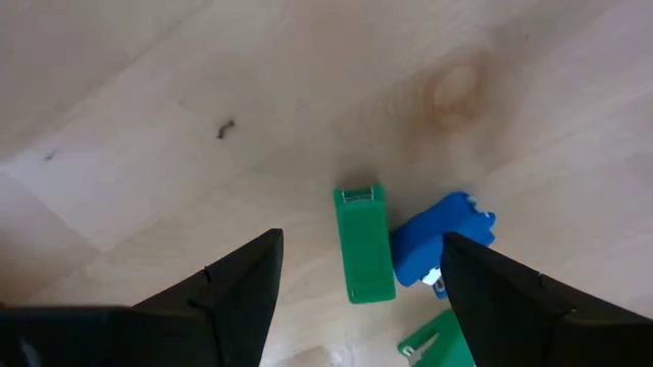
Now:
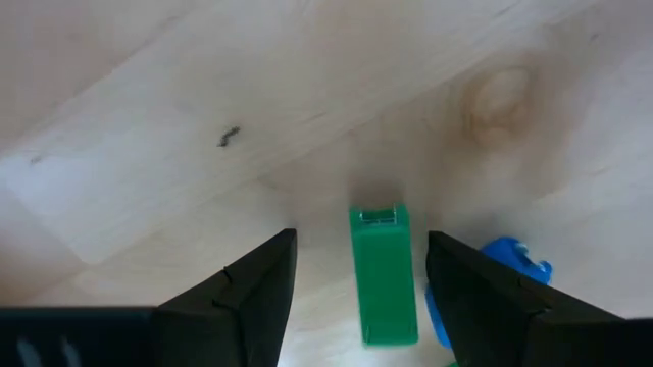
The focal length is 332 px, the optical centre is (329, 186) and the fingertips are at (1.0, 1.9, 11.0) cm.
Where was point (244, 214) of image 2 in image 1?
[241, 199]
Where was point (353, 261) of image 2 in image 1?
[338, 232]
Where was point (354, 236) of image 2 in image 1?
[338, 211]
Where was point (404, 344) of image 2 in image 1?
[384, 300]
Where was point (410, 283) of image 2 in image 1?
[387, 246]
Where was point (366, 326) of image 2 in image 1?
[351, 288]
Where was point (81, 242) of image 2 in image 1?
[92, 232]
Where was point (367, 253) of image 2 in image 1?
[350, 225]
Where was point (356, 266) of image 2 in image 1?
[341, 236]
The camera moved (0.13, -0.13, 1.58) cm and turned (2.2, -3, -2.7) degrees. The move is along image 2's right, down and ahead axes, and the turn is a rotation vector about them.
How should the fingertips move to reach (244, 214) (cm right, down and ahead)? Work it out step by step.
Same point in image 1: (241, 199)
Lens distortion: small
With the camera's turn undone = (241, 199) rotated by (-2.2, 3, 2.7) degrees = (258, 208)
Disparity in x = 258 - 244 = 14 px
Pixels from centre = 258 - 329 = -71 px
Depth = (focal length * move right - pixels from centre * move ahead) / disparity = (332 * 0.13 - (-71) * 1.58) / 14 = (43.16 - (-112.18)) / 14 = 155.34 / 14 = 11.1 cm
Right of the camera = (x - centre x) * depth / focal length = (244 - 329) * 11.1 / 332 = -2.8 cm
Down from the camera = (y - centre y) * depth / focal length = (214 - 186) * 11.1 / 332 = 0.9 cm
Offset = (right, down, depth) - fingertips = (-2.8, 0.9, 11.1) - (1.0, 1.9, 11.0) = (-3.8, -1.0, 0.1) cm
If I closed now, would that point be between the fingertips? maybe
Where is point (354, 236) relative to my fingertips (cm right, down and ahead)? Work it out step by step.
Same point in image 1: (338, 211)
Lens distortion: small
With the camera's turn undone = (338, 211) rotated by (-2.2, 3, 2.7) degrees = (354, 225)
Disparity in y = 225 - 236 = -11 px
Pixels from centre = 225 - 186 = 39 px
Depth = (focal length * move down - pixels from centre * move ahead) / disparity = (332 * (-0.13) - 39 * 1.58) / (-11) = (-43.16 - 61.62) / (-11) = -104.78 / (-11) = 9.5 cm
Right of the camera = (x - centre x) * depth / focal length = (354 - 329) * 9.5 / 332 = 0.7 cm
Down from the camera = (y - centre y) * depth / focal length = (236 - 186) * 9.5 / 332 = 1.4 cm
Offset = (right, down, depth) - fingertips = (0.7, 1.4, 9.5) - (1.0, 1.9, 11.0) = (-0.3, -0.5, -1.5) cm
If I closed now, would that point be between the fingertips? yes
